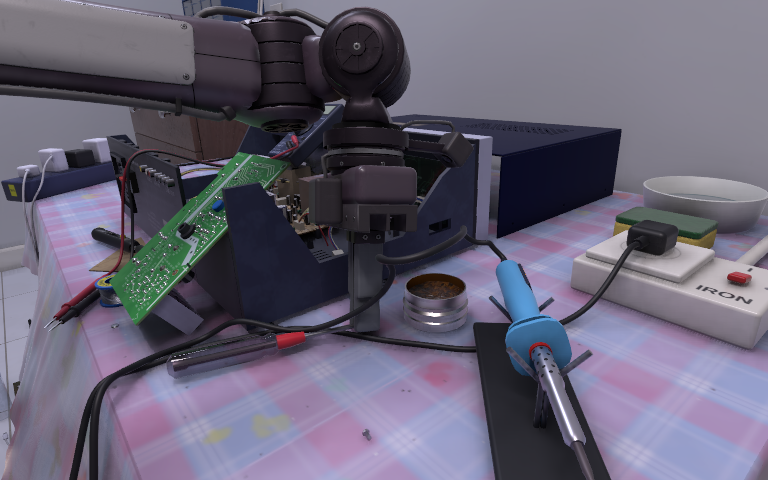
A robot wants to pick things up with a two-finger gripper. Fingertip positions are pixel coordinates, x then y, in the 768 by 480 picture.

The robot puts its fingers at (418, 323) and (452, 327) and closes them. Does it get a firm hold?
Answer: No

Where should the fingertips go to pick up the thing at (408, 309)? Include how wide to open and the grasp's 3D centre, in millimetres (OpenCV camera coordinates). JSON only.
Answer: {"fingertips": [[389, 313], [480, 319]], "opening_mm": 80, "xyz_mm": [44, 67, 402]}

